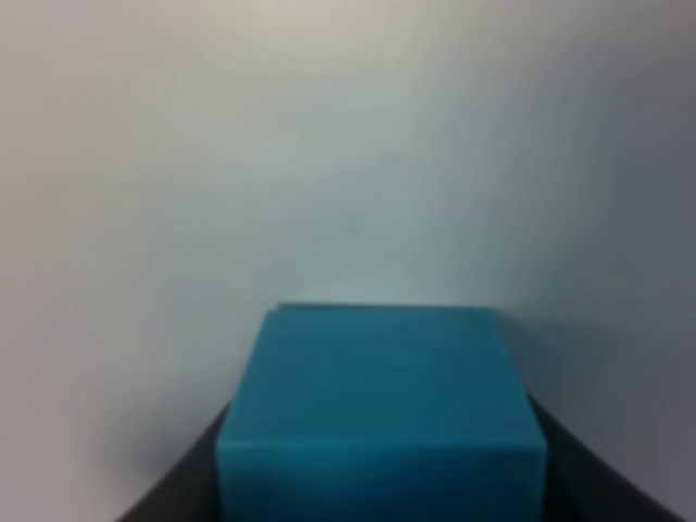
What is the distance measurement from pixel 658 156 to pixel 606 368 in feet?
0.139

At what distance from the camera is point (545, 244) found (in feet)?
0.410

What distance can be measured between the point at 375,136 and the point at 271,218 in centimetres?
2.5

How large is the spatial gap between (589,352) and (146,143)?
9.4 centimetres

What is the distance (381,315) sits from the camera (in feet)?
0.428

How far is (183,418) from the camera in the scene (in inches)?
5.60

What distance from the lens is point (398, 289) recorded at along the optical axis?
0.130 m

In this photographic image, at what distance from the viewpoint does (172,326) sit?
0.444 feet

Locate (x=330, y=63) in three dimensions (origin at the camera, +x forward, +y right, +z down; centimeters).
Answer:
(11.6, -0.4, -3.5)

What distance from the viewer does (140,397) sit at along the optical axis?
14.2cm

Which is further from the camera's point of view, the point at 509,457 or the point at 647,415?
the point at 647,415

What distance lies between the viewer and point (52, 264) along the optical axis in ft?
0.435

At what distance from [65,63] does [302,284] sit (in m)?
0.058

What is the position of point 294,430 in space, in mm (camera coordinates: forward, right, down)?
(100, -8, 25)

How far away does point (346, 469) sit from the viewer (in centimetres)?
9.9

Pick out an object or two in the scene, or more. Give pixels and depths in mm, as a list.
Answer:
- blue block (381,414): 103 mm
